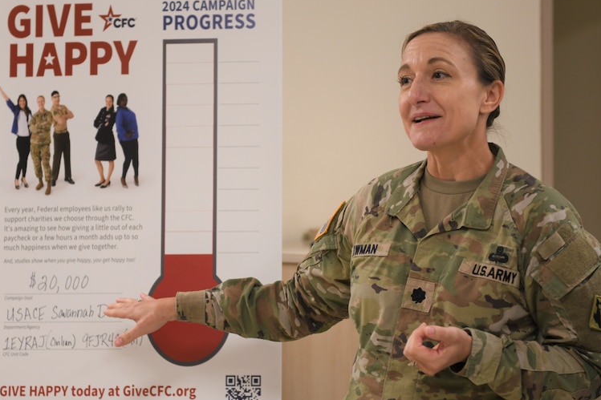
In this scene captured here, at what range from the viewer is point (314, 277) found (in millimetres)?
1583

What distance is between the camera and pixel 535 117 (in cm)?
267

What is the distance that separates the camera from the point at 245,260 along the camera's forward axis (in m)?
1.73

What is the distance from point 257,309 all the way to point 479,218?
1.81ft

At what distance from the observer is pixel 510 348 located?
4.17ft

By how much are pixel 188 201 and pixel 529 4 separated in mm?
1628

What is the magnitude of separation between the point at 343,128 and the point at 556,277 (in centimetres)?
147

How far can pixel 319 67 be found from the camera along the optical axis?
2652 millimetres

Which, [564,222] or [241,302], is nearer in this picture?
[564,222]

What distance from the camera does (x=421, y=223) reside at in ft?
4.66

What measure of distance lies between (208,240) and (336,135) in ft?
3.41

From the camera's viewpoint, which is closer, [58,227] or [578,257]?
[578,257]

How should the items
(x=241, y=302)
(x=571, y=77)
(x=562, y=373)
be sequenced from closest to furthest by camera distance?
1. (x=562, y=373)
2. (x=241, y=302)
3. (x=571, y=77)

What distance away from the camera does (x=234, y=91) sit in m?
1.77

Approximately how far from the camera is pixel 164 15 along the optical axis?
1801 millimetres

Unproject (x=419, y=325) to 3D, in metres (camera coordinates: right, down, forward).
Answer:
(0.22, 0.24, 1.34)

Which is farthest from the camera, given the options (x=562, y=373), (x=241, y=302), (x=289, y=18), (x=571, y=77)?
(x=571, y=77)

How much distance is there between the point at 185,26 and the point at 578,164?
249cm

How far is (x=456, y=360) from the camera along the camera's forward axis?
1.24 meters

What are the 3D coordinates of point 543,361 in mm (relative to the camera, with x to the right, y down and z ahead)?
(427, 284, 1265)

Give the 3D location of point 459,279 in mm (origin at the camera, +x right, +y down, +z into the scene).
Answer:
(295, 148, 1340)

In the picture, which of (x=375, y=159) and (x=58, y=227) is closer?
(x=58, y=227)

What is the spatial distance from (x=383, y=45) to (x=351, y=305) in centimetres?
144
